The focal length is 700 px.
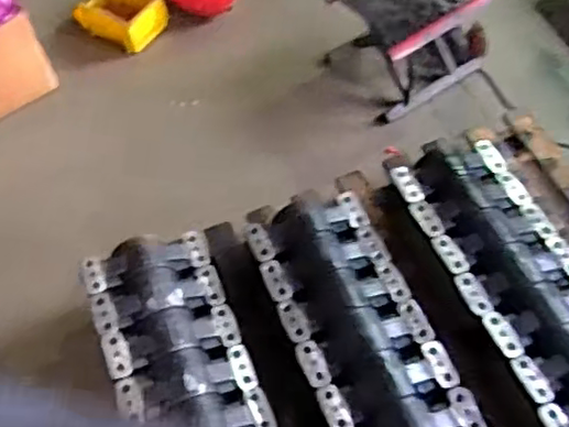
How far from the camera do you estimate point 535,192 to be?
1.382 m

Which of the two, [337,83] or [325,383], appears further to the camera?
[337,83]

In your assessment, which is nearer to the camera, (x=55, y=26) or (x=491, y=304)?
(x=491, y=304)

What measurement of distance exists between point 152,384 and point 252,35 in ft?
3.129

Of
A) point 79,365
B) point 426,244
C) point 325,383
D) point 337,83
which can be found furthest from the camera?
point 337,83

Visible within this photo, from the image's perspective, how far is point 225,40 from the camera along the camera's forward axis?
1.787 meters

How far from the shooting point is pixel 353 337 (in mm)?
1172

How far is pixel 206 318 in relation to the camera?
1257mm

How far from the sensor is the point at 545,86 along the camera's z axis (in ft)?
5.117

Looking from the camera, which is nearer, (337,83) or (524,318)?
(524,318)

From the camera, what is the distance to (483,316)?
1.158 meters

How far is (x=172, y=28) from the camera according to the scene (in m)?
1.814

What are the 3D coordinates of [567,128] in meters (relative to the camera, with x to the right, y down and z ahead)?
(0.603, -0.182, 1.489)

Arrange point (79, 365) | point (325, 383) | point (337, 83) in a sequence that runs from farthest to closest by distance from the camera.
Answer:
1. point (337, 83)
2. point (79, 365)
3. point (325, 383)

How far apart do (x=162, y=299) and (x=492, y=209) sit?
604 millimetres

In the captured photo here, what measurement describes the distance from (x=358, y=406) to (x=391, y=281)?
0.229m

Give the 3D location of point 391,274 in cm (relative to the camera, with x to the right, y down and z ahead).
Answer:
(18.9, 10.7, 124.8)

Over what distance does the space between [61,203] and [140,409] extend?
0.748 meters

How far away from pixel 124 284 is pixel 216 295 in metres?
0.164

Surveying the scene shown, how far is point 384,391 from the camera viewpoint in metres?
1.118

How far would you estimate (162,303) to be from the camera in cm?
122.1

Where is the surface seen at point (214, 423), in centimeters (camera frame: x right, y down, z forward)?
(-11.3, 33.7, 115.2)

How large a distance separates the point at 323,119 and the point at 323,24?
273mm
